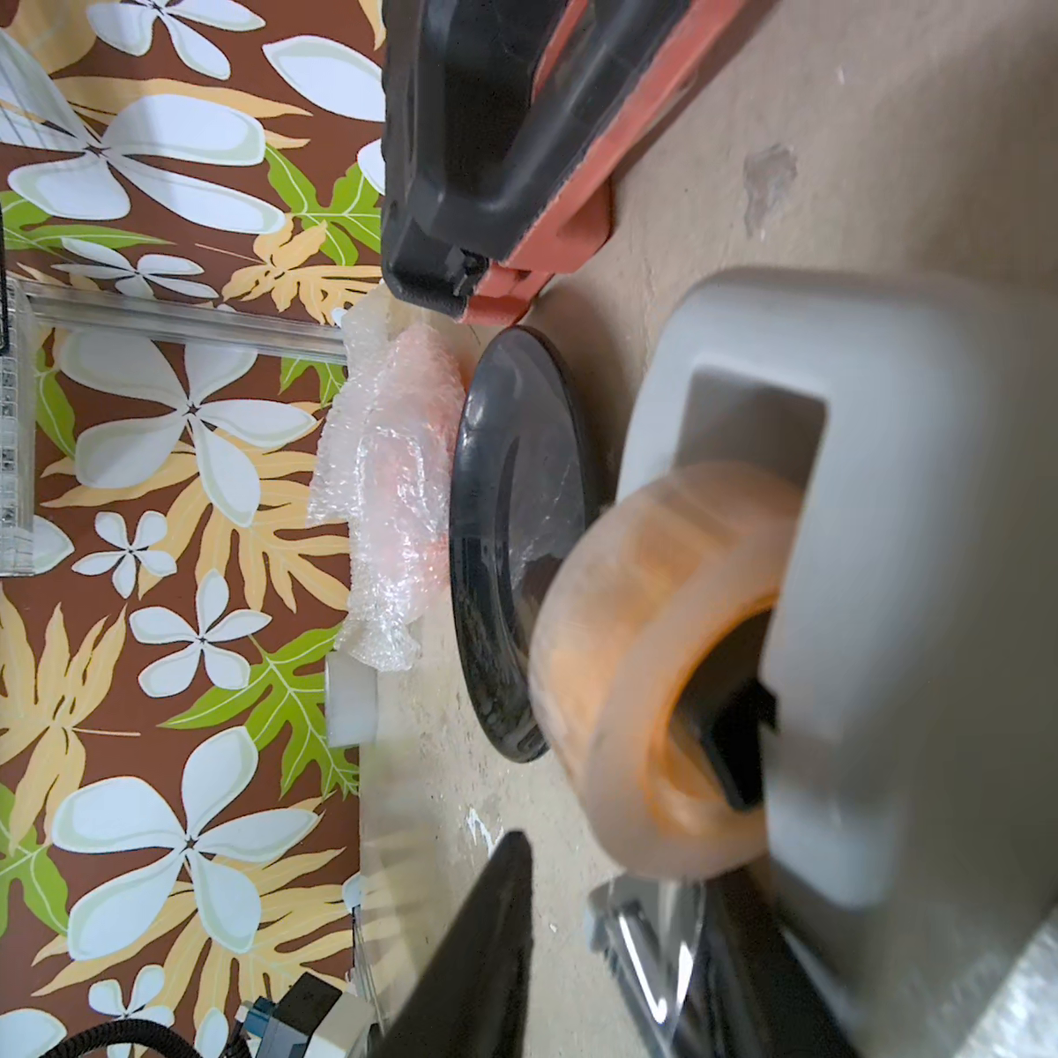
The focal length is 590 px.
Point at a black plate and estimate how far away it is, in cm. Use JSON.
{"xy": [524, 472], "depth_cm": 23.8}
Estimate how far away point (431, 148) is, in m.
0.163
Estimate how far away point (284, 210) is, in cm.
54.2
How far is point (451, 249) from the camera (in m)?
0.204
